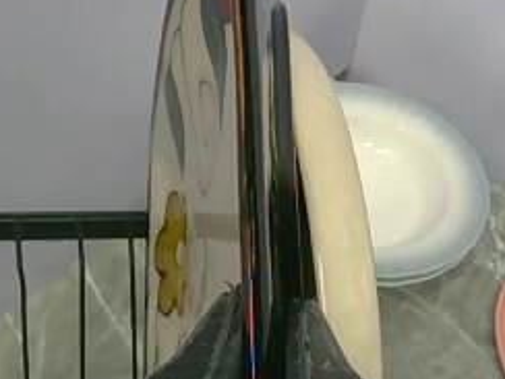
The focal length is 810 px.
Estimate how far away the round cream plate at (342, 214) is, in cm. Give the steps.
Real span ~ 1.1 cm
Edges: (308, 215), (365, 207)
Apparent span = sqrt((365 - 308)**2 + (215 - 207)**2) = 58 px
Depth = focal length * real span / apparent span = 810 * 1.1 / 58 = 15.4 cm
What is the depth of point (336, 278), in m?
0.148
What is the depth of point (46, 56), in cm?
48.6
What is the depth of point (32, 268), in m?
0.597
